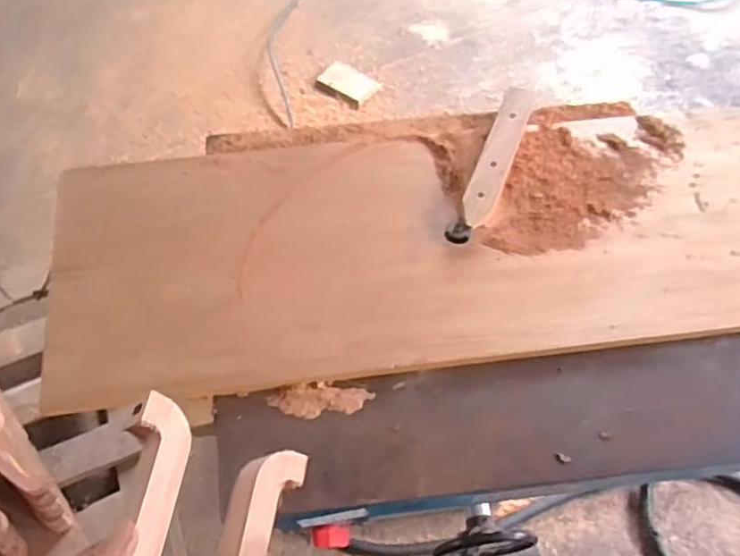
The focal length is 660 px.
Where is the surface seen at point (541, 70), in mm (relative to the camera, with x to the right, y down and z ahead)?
(531, -637, 2195)

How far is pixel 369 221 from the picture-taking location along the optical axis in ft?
2.881

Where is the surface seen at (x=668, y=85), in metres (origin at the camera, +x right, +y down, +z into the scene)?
(0.929, -0.588, 2.209)

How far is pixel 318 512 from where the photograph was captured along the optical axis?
0.698 meters

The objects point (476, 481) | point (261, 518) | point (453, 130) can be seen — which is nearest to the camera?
point (261, 518)

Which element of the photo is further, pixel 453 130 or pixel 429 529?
pixel 429 529

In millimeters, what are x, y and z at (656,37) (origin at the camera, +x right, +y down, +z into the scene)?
(938, -774, 2341)

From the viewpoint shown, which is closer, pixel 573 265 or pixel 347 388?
pixel 347 388

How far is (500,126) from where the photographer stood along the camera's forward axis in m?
0.974

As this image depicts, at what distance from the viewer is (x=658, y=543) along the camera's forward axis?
1.433 m

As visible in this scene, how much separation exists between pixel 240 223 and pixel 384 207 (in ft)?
0.627

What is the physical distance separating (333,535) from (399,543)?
647mm

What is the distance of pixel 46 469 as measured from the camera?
1275 mm

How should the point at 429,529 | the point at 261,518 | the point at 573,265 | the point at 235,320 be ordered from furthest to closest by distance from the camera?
the point at 429,529 → the point at 573,265 → the point at 235,320 → the point at 261,518

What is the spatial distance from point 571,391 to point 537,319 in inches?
3.79

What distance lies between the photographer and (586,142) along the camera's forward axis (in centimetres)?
98.9

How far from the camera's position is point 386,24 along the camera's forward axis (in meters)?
2.319

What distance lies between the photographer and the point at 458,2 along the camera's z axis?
241.0cm

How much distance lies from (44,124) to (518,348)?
1.714 metres

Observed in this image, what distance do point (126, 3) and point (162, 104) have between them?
1.679 feet

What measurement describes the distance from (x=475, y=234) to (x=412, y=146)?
0.575 ft

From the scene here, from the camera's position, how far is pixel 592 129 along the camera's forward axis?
1010 millimetres

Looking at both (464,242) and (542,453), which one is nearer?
(542,453)
